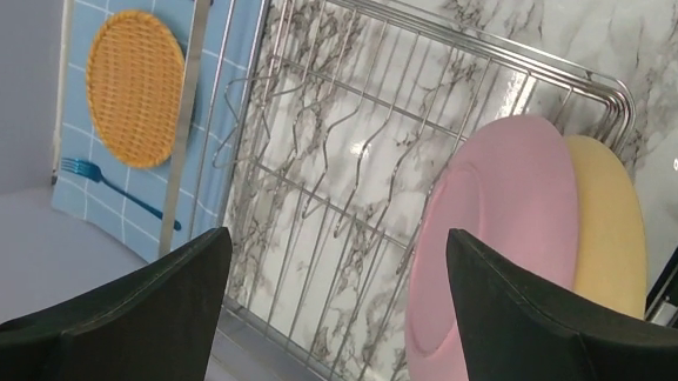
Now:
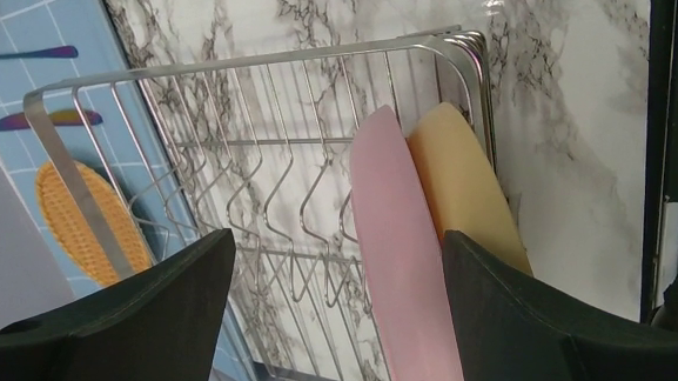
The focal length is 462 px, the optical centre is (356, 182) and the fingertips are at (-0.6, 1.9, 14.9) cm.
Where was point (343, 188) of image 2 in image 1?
[405, 171]
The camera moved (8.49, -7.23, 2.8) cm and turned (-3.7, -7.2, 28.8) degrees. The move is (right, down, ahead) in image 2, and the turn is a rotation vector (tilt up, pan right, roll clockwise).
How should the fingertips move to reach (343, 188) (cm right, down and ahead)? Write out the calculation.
Same point in image 1: (405, 171)
Lens distortion: small
Corrected for the turn = (405, 171) rotated by (3.7, 7.2, -28.8) degrees = (444, 104)
Disparity in x = 444 - 343 = 101 px
Pixels from centre = 444 - 356 = 88 px
Depth = (focal length * move right - pixels from centre * move ahead) / disparity = (462 * 8.49 - 88 * 2.8) / 101 = (3922.38 - 246.4) / 101 = 3675.98 / 101 = 36.4 cm
Right of the camera = (x - centre x) * depth / focal length = (343 - 356) * 36.4 / 462 = -1.0 cm
Down from the camera = (y - centre y) * depth / focal length = (188 - 182) * 36.4 / 462 = 0.5 cm
From the fingertips = (right, down, depth) - fingertips = (-1.0, 0.5, 36.4) - (-0.6, 1.9, 14.9) = (-0.4, -1.4, 21.5) cm
Between the fingers? no
